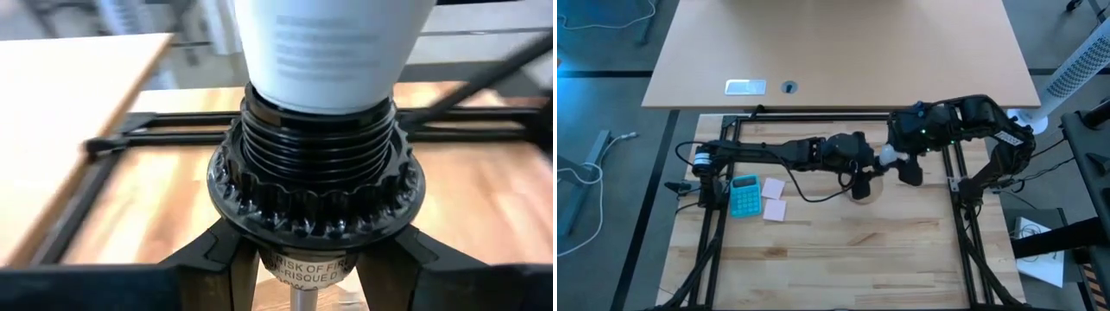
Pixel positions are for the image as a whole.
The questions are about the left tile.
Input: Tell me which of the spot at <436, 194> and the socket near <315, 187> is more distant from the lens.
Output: The spot at <436, 194>.
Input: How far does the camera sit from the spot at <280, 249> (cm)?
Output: Around 6.5 centimeters.
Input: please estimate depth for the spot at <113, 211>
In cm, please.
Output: Around 43.8 centimeters.
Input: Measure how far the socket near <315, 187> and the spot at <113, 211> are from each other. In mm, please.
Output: Around 467 millimeters.
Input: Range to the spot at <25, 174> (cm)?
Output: Around 49.8 centimeters.
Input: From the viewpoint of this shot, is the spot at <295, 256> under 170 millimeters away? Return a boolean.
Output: True
